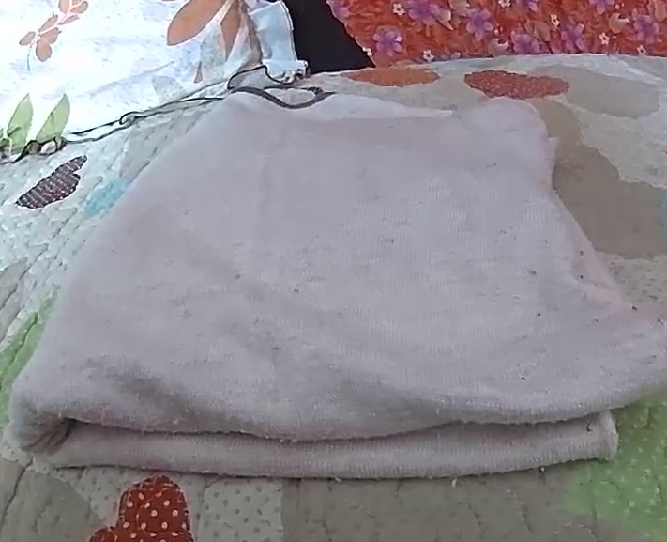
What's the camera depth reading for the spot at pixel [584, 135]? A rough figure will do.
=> In camera coordinates, the spot at pixel [584, 135] has a depth of 36cm.
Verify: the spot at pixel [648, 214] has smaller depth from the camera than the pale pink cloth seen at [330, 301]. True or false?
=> False
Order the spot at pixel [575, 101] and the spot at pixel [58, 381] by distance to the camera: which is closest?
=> Of the two, the spot at pixel [575, 101] and the spot at pixel [58, 381], the one nearest the camera is the spot at pixel [58, 381].
